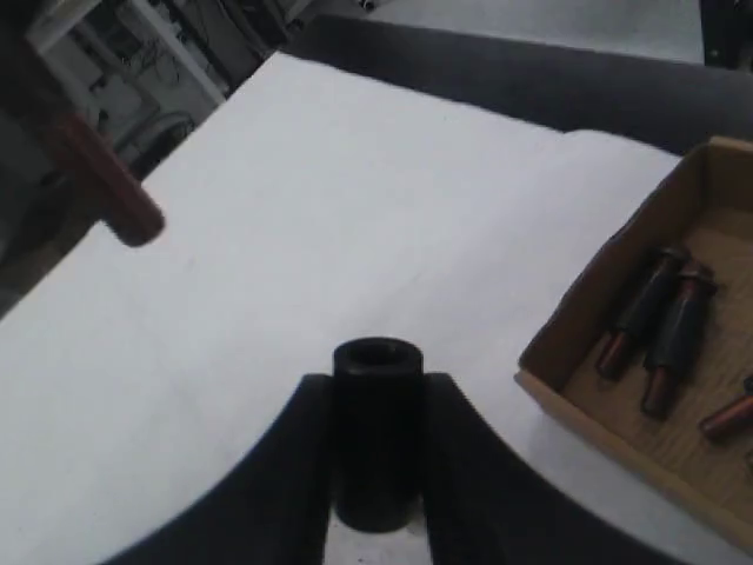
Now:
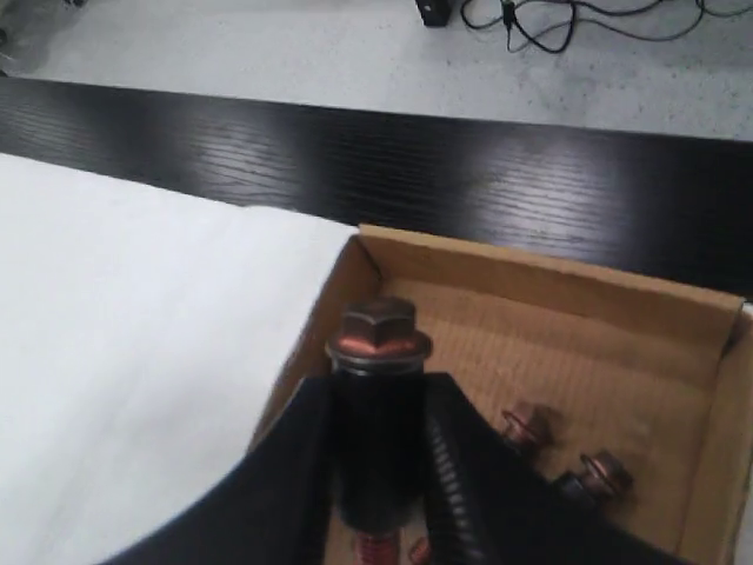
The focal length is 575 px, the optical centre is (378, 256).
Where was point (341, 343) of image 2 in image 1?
moved
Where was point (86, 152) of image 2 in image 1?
[426, 81]
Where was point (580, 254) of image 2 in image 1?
out of view
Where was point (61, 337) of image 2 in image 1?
[385, 205]
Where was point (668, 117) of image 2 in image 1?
out of view
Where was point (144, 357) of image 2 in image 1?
[454, 229]
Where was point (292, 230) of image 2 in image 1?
[614, 153]
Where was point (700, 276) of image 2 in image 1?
out of view
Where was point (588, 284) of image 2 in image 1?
out of view
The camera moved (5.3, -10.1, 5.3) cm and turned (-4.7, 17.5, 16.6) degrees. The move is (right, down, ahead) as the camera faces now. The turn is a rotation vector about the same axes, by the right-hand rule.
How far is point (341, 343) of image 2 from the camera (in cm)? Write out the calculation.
In image 1: it moved, so can't triangulate
Estimated depth ≈ 10.9 cm
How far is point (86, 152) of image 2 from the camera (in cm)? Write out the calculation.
In image 1: (426, 81)
Lens distortion: small
Without the rotation = (426, 81) rotated by (4.7, -17.5, -16.6) degrees = (186, 40)
Disparity in y = 40 - 152 = -112 px
Pixels from centre = 40 - 256 = -216 px
Depth = (focal length × move down - pixels from centre × move ahead) / disparity = (575 × (-10.1) - (-216) × 5.3) / (-112) = (-5807.5 - (-1144.8)) / (-112) = -4662.7 / (-112) = 41.6 cm
